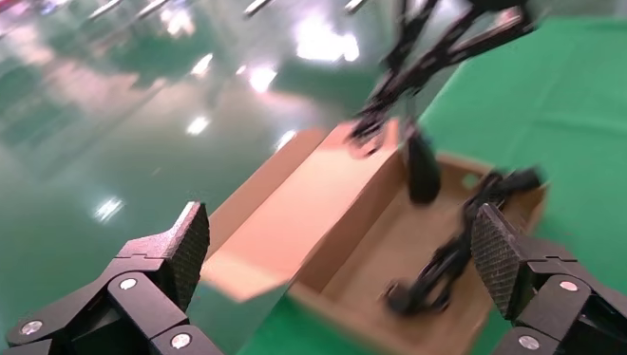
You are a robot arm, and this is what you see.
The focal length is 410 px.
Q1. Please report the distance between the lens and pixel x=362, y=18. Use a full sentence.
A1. Pixel x=362, y=18 is at a depth of 114.4 in.

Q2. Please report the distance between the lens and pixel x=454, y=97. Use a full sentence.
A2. Pixel x=454, y=97 is at a depth of 25.5 in.

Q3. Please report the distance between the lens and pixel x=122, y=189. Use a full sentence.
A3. Pixel x=122, y=189 is at a depth of 86.3 in.

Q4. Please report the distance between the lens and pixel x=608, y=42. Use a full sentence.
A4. Pixel x=608, y=42 is at a depth of 25.7 in.

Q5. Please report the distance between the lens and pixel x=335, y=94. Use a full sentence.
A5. Pixel x=335, y=94 is at a depth of 91.0 in.

